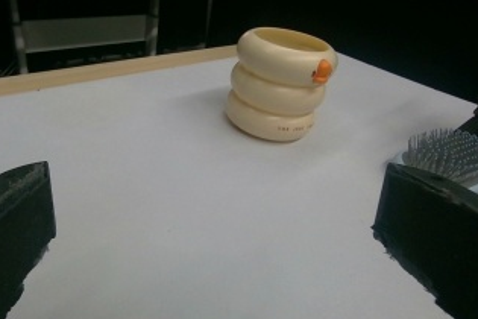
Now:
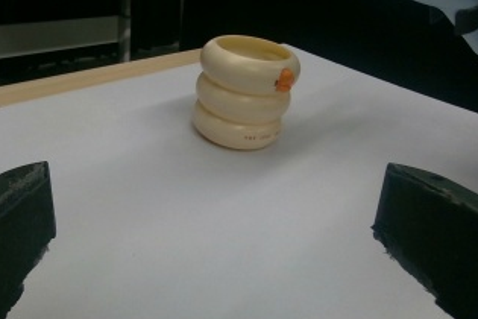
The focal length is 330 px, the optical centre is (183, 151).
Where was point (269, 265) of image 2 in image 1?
[302, 251]
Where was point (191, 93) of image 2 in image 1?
[225, 85]
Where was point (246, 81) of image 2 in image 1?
[283, 70]
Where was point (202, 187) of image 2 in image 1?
[234, 174]
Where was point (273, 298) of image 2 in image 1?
[307, 282]
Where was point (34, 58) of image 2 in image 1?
[63, 54]
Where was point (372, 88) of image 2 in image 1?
[407, 90]
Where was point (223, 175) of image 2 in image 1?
[255, 164]
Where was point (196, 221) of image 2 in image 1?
[229, 204]
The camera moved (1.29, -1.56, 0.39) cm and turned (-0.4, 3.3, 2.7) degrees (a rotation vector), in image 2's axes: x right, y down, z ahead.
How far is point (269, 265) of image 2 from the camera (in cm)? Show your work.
In image 1: (302, 251)
Lens distortion: small
Without the rotation = (302, 251) rotated by (0.4, -3.3, -2.7) degrees = (285, 241)
Shift in y = 241 - 265 = -24 px
Pixels from centre = 241 - 151 = 90 px
Depth = (focal length × move down - pixels from centre × move ahead) / shift = (330 × (-1.56) - 90 × 0.39) / (-24) = (-514.8 - 35.1) / (-24) = -549.9 / (-24) = 22.9 cm
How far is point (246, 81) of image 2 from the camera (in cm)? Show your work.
In image 1: (283, 70)
Lens distortion: small
Without the rotation = (283, 70) rotated by (0.4, -3.3, -2.7) degrees = (259, 65)
Shift in y = 65 - 81 = -16 px
Pixels from centre = 65 - 151 = -86 px
Depth = (focal length × move down - pixels from centre × move ahead) / shift = (330 × (-1.56) - (-86) × 0.39) / (-16) = (-514.8 - (-33.54)) / (-16) = -481.26 / (-16) = 30.1 cm
